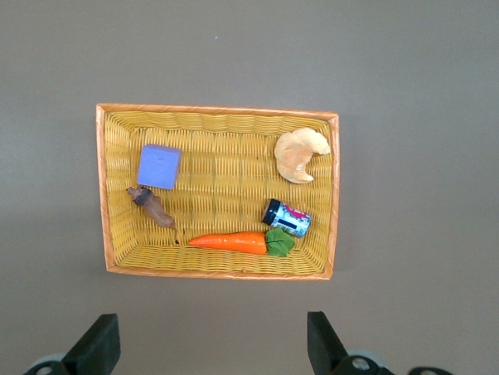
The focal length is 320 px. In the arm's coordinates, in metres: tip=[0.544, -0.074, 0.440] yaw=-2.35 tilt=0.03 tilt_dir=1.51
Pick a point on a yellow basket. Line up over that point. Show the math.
Yellow basket: at (218, 158)
Where the gripper would land: (232, 201)
Error right in the image: about -0.024 m
Error up in the image: about 0.080 m
Image right, in the arm's axes = (cos(yaw), sin(yaw)) = (cos(-2.35), sin(-2.35)) = (-0.703, -0.711)
Image up, in the arm's axes = (-sin(yaw), cos(yaw)) = (0.711, -0.703)
Move = error right * image right + error up * image up = -0.024 * (-0.703, -0.711) + 0.080 * (0.711, -0.703) = (0.074, -0.039) m
New position = tip + move = (0.544, -0.074) + (0.074, -0.039) = (0.618, -0.113) m
Distance to move = sqrt(0.074^2 + (-0.039)^2) = 0.084 m
Lined up to begin with (within 0.02 m)? 0.084 >= 0.02, so no
